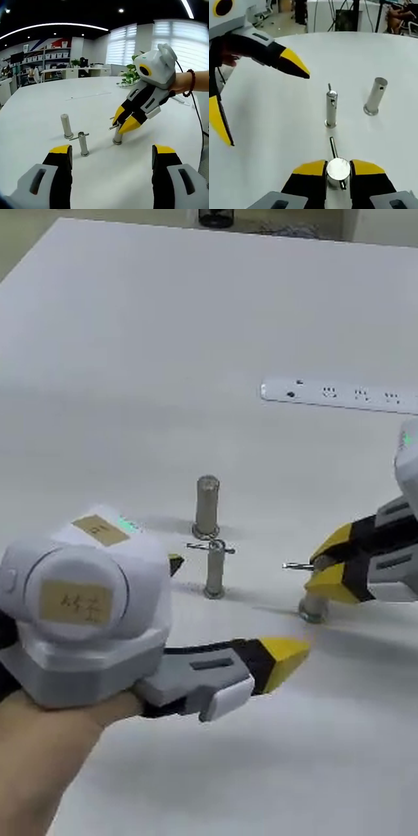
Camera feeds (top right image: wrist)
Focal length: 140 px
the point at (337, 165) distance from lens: 0.105 metres
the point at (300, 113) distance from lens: 0.223 metres
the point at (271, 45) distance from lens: 0.162 metres
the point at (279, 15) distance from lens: 3.860 metres
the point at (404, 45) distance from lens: 0.403 metres
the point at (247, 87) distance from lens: 0.282 metres
